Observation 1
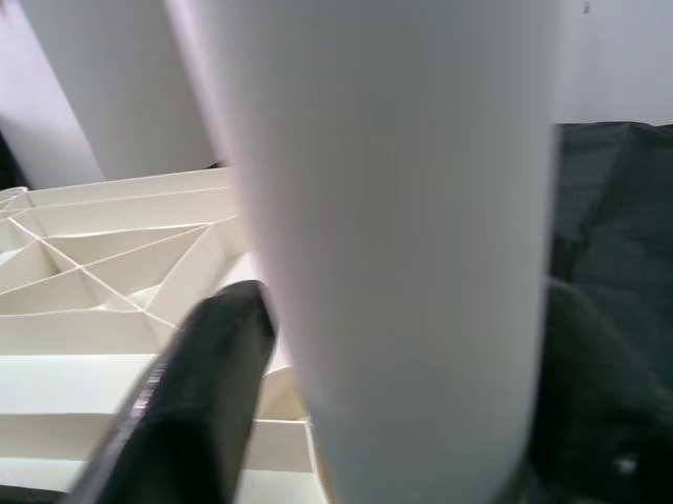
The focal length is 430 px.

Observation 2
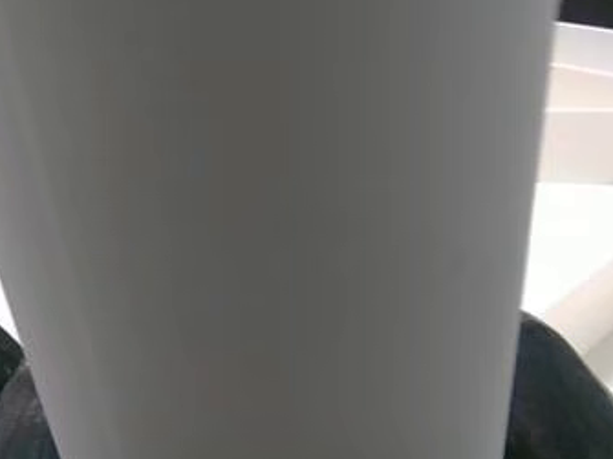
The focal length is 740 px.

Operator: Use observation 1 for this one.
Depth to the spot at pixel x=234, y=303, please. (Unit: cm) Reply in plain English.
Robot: The range from the camera to the spot at pixel x=234, y=303 is 7.8 centimetres.
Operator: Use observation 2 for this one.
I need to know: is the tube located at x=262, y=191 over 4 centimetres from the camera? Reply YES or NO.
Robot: YES
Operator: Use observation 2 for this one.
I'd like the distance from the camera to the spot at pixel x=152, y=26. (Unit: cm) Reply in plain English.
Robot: The spot at pixel x=152, y=26 lies at roughly 4.4 centimetres from the camera.
